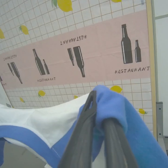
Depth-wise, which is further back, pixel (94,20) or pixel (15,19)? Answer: pixel (15,19)
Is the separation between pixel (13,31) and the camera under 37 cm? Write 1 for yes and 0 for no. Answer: 0
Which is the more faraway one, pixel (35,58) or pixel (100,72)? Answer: pixel (35,58)
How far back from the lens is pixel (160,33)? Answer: 61.9 cm
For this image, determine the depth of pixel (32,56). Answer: 84.8 cm
